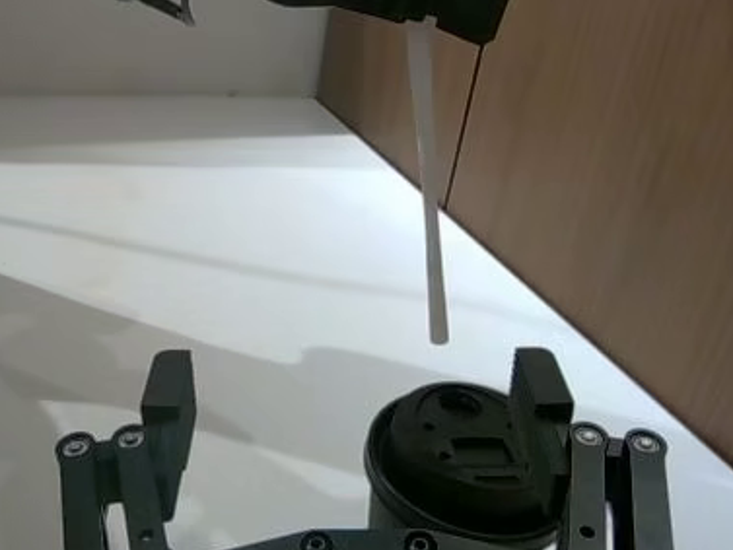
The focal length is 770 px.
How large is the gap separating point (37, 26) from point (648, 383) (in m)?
0.780

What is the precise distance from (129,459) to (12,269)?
49.2cm

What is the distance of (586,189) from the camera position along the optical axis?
0.614 meters

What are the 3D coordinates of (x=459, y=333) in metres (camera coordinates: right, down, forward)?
(0.071, 0.044, 0.606)

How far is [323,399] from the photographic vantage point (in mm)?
507

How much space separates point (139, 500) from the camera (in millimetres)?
140

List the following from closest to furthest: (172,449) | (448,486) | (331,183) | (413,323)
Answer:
(172,449)
(448,486)
(413,323)
(331,183)

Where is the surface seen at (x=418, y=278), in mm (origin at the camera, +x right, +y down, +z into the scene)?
(44, 2, 670)

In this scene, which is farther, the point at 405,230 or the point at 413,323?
the point at 405,230

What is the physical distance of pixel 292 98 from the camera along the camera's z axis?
3.480 feet

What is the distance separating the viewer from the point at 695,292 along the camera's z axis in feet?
1.743

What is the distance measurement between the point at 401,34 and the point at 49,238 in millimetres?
450

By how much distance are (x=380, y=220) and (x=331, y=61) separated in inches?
14.32

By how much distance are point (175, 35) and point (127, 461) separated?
35.75 inches

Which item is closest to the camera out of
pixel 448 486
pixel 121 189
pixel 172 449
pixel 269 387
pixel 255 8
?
pixel 172 449

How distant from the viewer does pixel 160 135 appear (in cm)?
86.1

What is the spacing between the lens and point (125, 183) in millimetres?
739

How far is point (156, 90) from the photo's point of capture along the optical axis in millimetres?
989

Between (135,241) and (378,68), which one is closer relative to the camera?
(135,241)

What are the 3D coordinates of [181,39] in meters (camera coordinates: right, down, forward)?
(-0.241, -0.307, 0.963)

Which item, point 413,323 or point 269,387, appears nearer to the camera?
point 269,387

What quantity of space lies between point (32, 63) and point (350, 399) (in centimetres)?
66.5

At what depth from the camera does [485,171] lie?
0.735 m
